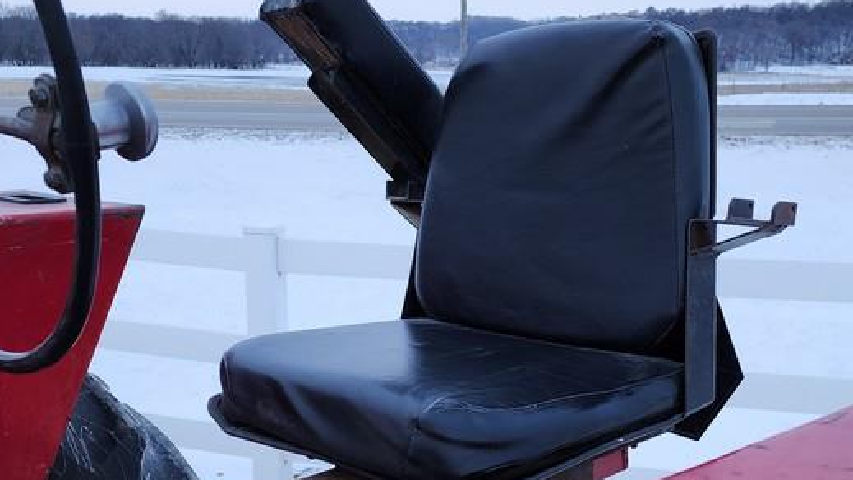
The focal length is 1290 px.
Of the seat cushion at pixel (441, 400) and the black tractor seat at pixel (508, 255), the more distant from the viewpoint is the black tractor seat.
Measured across, the seat backrest comes to 0.41 metres.
Relative to the camera, the seat backrest sits at a depth of 1.57 metres.
